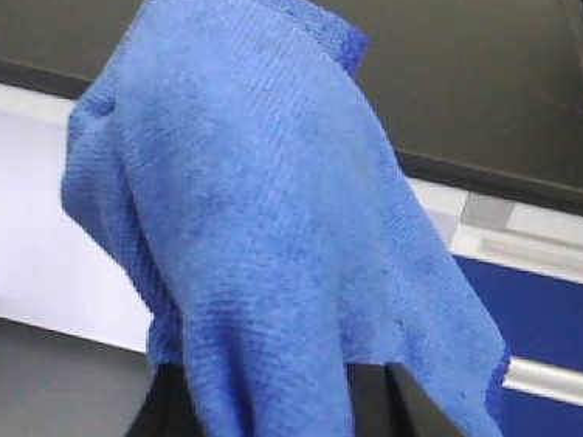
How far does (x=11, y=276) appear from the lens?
1.333 m

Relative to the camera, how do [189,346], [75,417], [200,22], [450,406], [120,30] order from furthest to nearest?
[75,417] > [120,30] > [450,406] > [200,22] > [189,346]

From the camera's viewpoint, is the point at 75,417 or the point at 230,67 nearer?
the point at 230,67

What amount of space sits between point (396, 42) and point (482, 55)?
0.091m

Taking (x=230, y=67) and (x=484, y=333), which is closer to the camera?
(x=230, y=67)

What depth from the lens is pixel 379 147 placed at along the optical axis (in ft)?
0.502

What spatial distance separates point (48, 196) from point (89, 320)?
0.853 feet

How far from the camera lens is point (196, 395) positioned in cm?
9.6

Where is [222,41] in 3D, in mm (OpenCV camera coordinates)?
(-11, -28, 122)

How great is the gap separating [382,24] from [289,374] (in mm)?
775

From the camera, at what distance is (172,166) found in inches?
4.33

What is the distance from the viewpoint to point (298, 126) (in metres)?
0.114

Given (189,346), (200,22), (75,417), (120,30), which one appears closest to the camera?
(189,346)

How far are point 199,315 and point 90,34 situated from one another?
25.79 inches

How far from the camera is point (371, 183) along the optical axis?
0.138 meters

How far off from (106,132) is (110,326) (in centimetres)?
127.6

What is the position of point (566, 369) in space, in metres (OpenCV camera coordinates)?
(0.263, 0.145, 0.746)

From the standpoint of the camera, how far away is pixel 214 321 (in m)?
0.094

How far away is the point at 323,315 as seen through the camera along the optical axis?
3.86 inches

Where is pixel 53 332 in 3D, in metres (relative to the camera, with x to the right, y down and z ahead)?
(-0.433, 0.208, 1.399)

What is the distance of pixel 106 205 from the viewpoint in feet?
0.435

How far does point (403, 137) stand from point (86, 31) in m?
0.308

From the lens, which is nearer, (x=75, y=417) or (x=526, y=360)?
(x=526, y=360)
